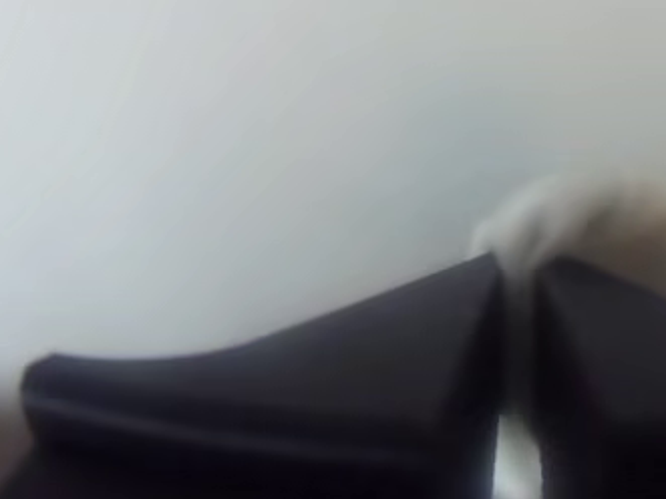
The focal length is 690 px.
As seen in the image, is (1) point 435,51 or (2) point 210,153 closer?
(1) point 435,51

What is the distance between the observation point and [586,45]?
0.337m

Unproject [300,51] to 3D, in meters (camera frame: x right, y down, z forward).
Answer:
(-0.019, -0.104, 0.359)

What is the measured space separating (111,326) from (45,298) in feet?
0.186

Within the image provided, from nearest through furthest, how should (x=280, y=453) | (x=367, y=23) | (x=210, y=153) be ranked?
(x=280, y=453), (x=367, y=23), (x=210, y=153)

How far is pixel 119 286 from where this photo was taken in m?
0.483

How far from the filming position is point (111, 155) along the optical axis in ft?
1.366

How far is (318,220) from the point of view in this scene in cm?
42.5

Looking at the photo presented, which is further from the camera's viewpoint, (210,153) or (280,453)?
(210,153)

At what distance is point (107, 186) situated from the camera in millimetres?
431

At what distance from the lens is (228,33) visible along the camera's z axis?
0.358 meters

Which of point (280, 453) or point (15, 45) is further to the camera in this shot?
point (15, 45)

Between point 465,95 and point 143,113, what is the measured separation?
0.188m

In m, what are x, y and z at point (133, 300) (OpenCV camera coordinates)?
(-0.146, 0.042, 0.491)

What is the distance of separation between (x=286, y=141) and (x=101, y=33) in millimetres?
125

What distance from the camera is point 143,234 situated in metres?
0.450

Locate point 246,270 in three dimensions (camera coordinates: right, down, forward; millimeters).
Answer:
(-57, 15, 457)

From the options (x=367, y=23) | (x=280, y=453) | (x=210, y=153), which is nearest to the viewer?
(x=280, y=453)

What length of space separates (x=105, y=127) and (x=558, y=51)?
0.270 metres

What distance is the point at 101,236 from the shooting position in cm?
45.7

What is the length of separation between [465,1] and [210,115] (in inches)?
6.25

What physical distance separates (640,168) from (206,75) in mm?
259

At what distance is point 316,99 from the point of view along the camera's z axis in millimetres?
375
